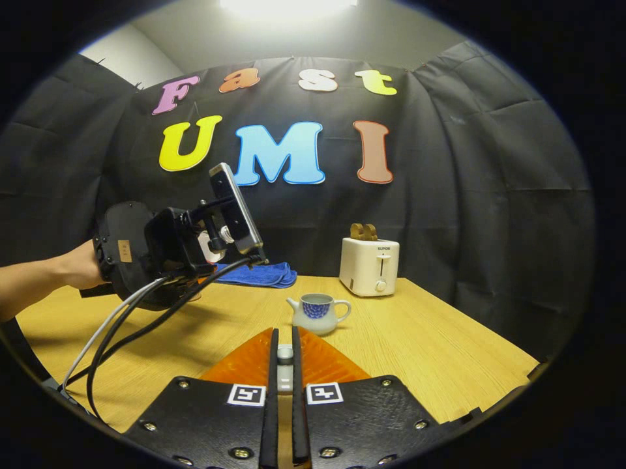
(1) Given pixel [152, 316] and pixel [321, 249], return the one closer to the camera.
Solution: Pixel [152, 316].
(2) Need the closer of pixel [418, 257] and pixel [381, 288] to the camera.
Solution: Pixel [381, 288].
(3) Depth reading at pixel [193, 156]?
Solution: 69 cm.
(4) How far is pixel [341, 109] from where the picture was taken?
Solution: 74 cm.
(5) depth of pixel [445, 236]
Solution: 66 cm.
